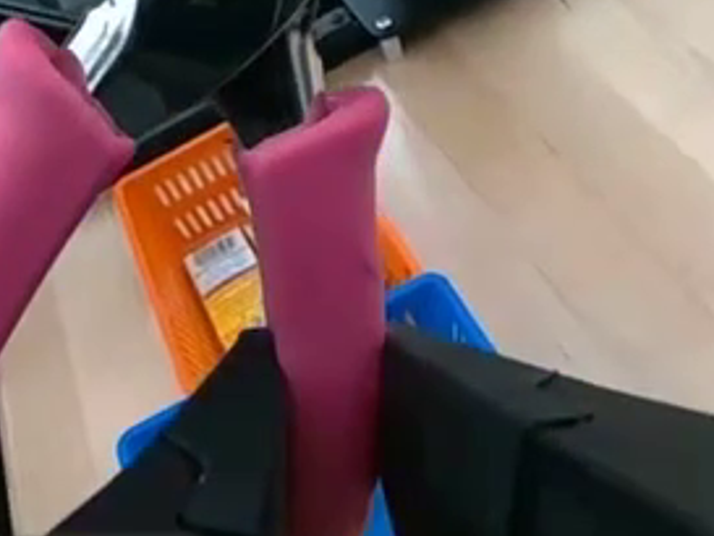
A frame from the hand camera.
Query: What's the distance from my viewpoint to the spot at pixel (213, 87)?
Result: 9.3 cm
Query: The spot at pixel (519, 176) is it farther from camera than the spot at pixel (422, 526)? Write 1 for yes and 0 for no.
Result: 1
Query: Quick one: depth of the spot at pixel (697, 200)?
Result: 41.3 cm
Query: camera to the spot at pixel (69, 118) distance pls
Result: 8.4 cm
Query: What is the depth separation between the spot at pixel (343, 461) and the spot at pixel (673, 346), the farther of the two?
Result: 28.1 cm
Query: How far from the spot at pixel (343, 461) is the spot at pixel (422, 526)?
Result: 1.3 cm
Query: Give the 3D distance separating the spot at pixel (213, 87) and the spot at pixel (69, 118).
Result: 1.7 cm
Query: Can you measure the spot at pixel (673, 346) to the spot at pixel (519, 176)?
Result: 11.8 cm
